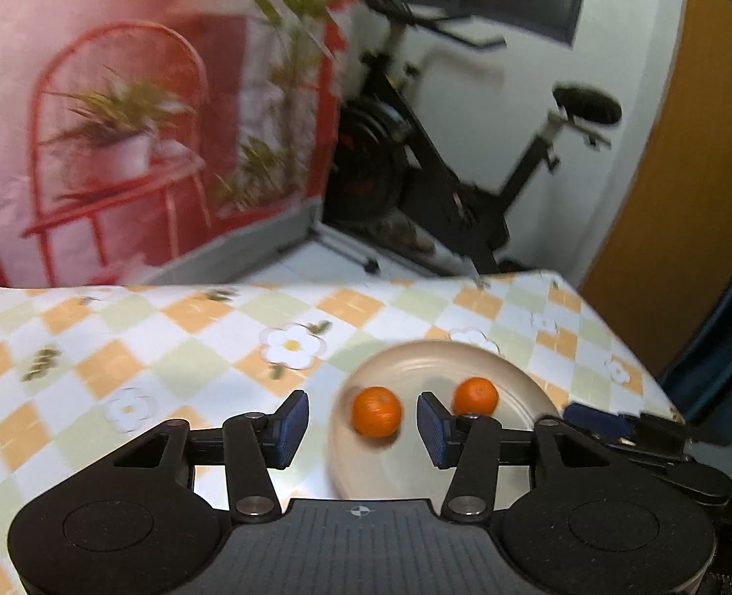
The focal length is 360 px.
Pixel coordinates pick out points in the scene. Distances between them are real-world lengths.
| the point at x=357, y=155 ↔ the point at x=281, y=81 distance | 43 centimeters |
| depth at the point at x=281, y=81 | 83 centimeters |
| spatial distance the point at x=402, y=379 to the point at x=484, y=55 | 129 centimeters |
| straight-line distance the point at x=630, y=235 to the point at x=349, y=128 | 95 centimeters |
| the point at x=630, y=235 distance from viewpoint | 61 centimeters |
